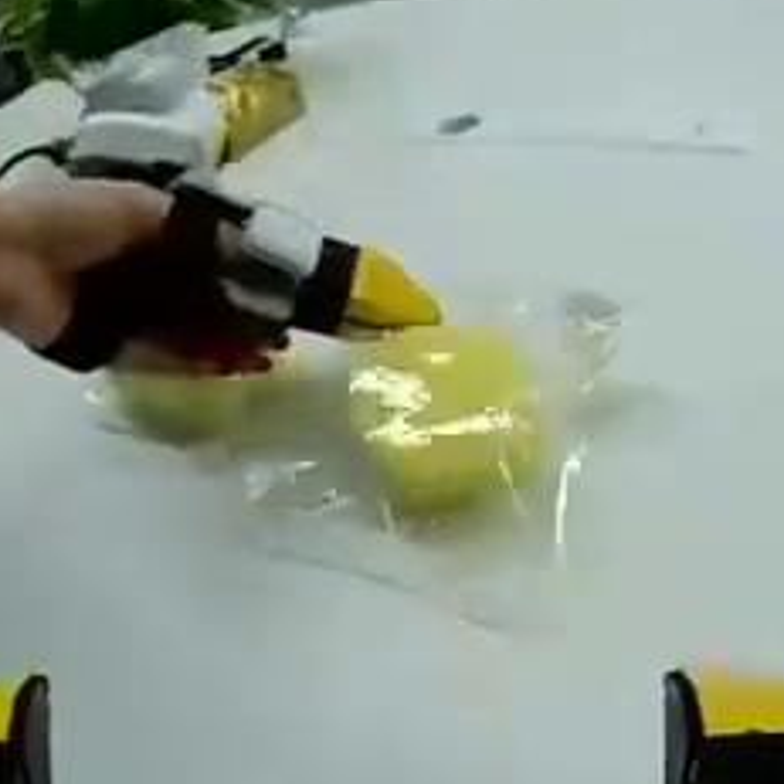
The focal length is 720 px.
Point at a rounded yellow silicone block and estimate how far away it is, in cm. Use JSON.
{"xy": [442, 405], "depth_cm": 28.3}
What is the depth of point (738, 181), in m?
0.410
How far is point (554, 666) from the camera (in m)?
0.223
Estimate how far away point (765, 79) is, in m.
0.520
